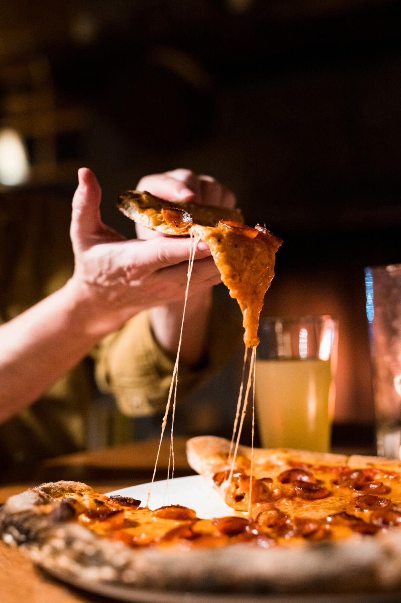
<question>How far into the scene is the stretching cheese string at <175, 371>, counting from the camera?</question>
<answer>661 millimetres</answer>
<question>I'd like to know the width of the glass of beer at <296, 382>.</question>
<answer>79 millimetres</answer>
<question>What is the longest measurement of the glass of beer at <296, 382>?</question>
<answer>133 millimetres</answer>
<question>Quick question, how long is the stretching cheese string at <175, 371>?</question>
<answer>206 millimetres</answer>
